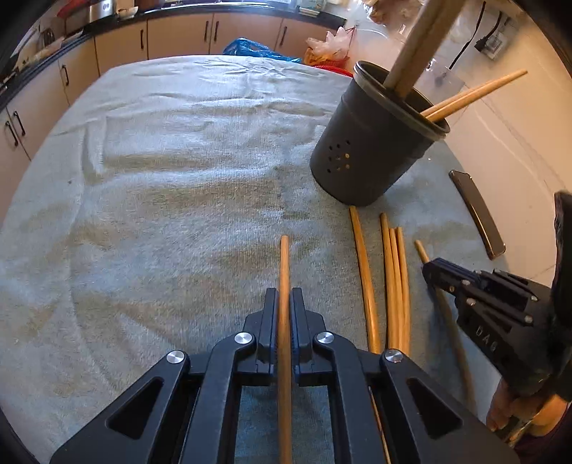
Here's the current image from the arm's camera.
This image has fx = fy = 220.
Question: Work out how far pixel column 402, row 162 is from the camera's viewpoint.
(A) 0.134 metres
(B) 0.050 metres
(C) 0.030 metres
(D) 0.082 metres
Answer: (A) 0.134 metres

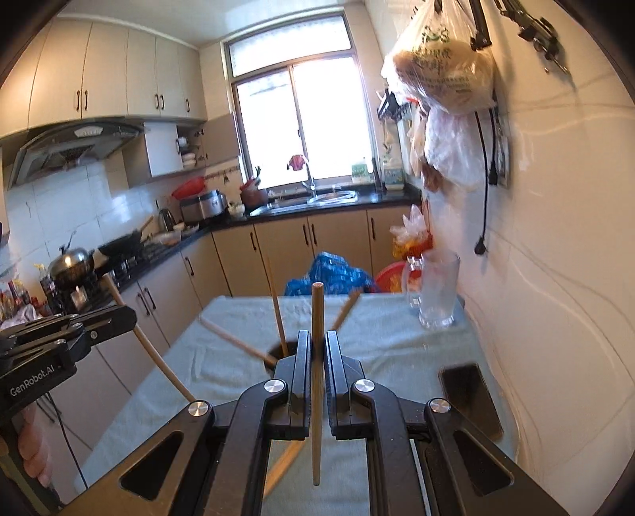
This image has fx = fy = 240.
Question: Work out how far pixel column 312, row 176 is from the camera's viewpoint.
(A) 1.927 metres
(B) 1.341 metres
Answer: (A) 1.927 metres

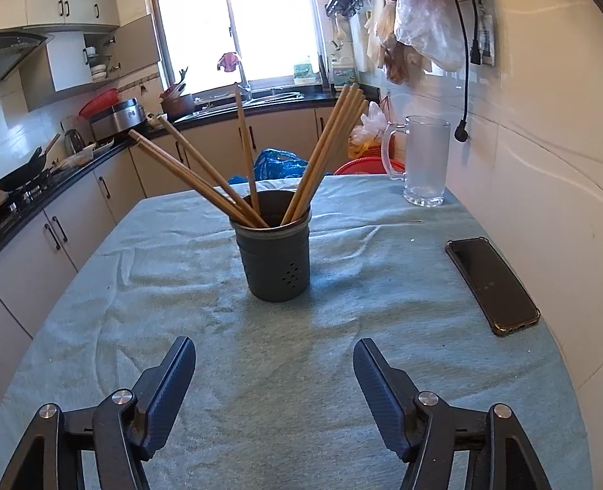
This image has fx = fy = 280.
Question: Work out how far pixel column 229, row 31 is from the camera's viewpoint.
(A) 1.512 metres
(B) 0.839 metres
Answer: (A) 1.512 metres

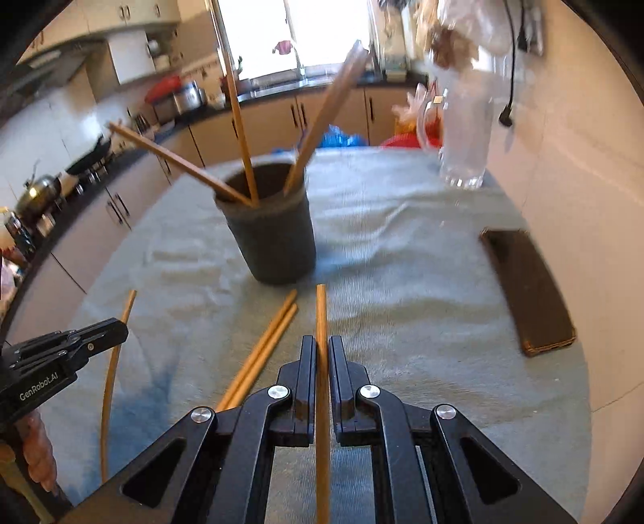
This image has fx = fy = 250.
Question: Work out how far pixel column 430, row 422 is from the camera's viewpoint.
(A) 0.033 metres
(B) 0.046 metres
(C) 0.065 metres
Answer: (C) 0.065 metres

